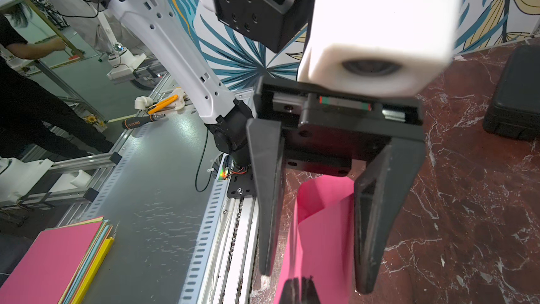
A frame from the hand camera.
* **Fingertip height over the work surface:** 10.3 inches
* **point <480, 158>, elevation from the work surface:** 0.0 inches
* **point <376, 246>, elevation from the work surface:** 9.6 inches
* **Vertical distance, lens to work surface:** 14.3 inches
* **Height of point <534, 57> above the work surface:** 2.6 inches
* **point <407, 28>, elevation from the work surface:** 13.2 inches
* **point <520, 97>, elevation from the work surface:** 2.6 inches
